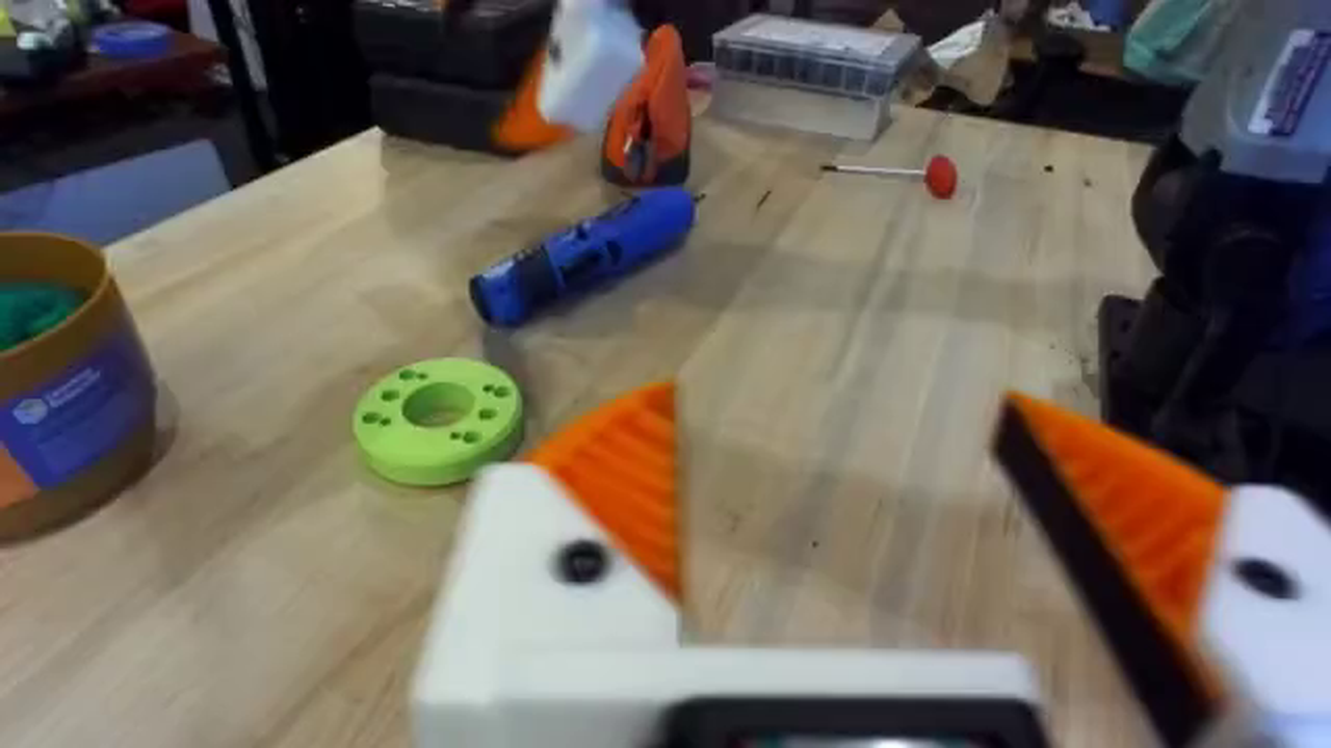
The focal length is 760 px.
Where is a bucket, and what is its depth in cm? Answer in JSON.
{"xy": [75, 375], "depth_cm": 33.3}
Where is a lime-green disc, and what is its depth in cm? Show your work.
Pixel: (437, 424)
Opposite edges: (354, 421), (520, 421)
Size in pixels = 520 - 354 = 166 px
Real size ~ 8.8 cm
Distance = focal length * real size / size in pixels = 760 * 8.8 / 166 = 40.3 cm
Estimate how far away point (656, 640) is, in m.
0.132
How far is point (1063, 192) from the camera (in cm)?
72.2
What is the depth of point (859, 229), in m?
0.641
